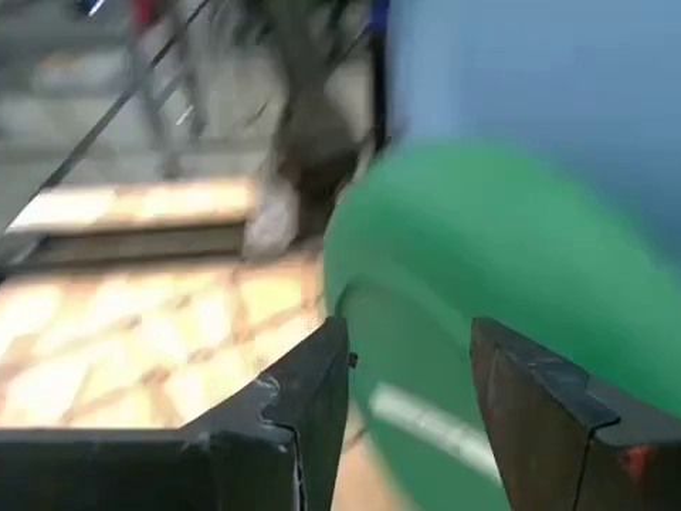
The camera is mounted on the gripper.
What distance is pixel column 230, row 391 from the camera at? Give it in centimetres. 41.2 cm or so.
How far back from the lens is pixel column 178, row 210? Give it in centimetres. 63.4 cm from the camera.
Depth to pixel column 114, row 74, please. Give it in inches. Looks like 80.6 in.
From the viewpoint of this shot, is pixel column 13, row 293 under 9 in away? No.
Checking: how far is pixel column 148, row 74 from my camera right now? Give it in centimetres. It's about 194.0 cm away.
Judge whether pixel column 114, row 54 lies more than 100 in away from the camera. No.
